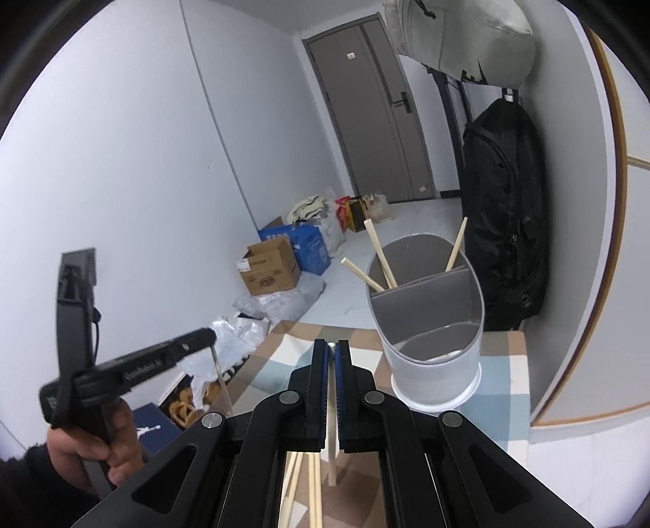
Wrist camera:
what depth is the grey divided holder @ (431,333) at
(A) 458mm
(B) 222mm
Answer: B
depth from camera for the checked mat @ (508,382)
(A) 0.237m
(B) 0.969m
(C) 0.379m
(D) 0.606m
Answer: A
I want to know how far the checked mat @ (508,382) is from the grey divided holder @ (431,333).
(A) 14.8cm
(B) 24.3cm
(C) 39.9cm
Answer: A
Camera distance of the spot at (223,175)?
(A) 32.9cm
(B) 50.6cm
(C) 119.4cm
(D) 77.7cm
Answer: C
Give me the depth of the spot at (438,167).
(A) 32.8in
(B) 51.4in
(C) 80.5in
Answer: C
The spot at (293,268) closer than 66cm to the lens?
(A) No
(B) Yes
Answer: A
